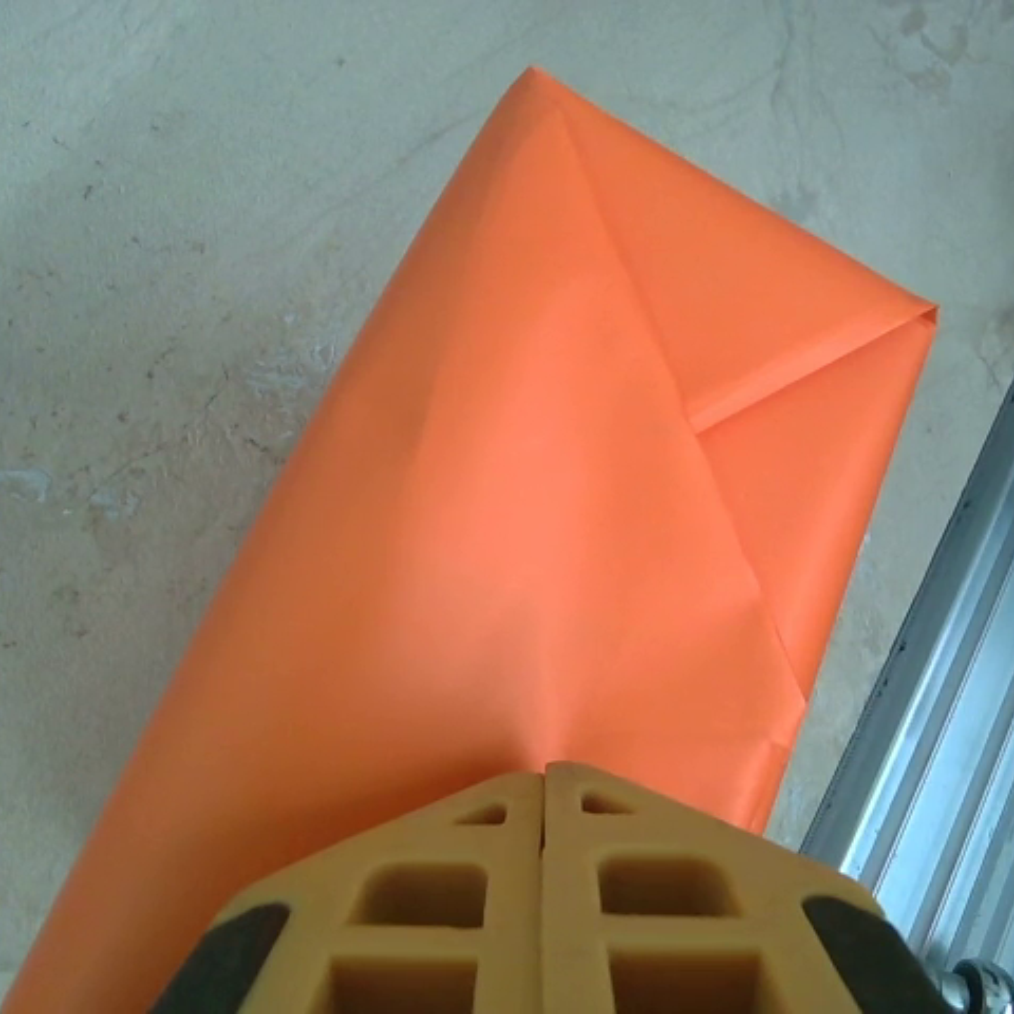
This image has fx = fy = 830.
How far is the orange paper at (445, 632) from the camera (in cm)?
10.0
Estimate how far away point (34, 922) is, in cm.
19.8
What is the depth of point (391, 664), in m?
0.088
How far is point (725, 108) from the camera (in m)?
0.305
